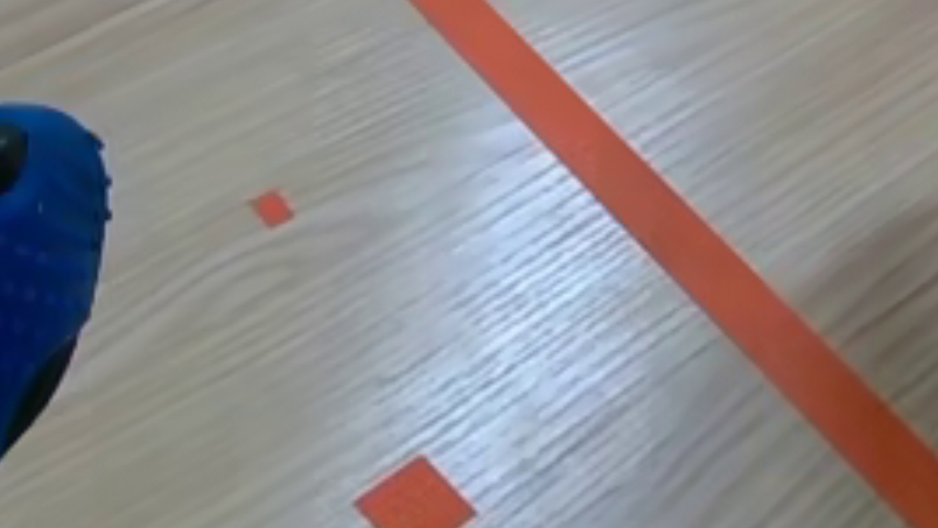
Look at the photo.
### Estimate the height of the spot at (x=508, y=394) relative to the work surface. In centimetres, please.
0.0 cm

